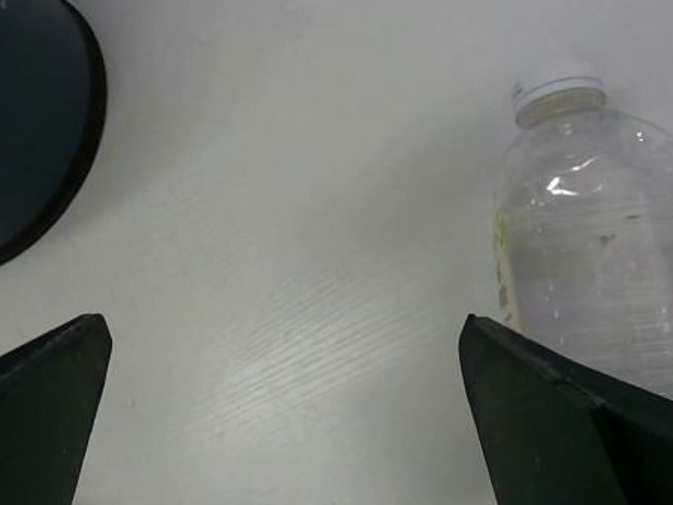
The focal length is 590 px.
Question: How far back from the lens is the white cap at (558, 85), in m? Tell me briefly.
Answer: Around 0.275 meters.

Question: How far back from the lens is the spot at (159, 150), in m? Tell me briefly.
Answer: Around 0.372 meters.

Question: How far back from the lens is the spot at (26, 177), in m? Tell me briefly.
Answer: Around 0.341 meters.

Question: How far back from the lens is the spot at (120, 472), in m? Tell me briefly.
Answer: Around 0.332 meters.

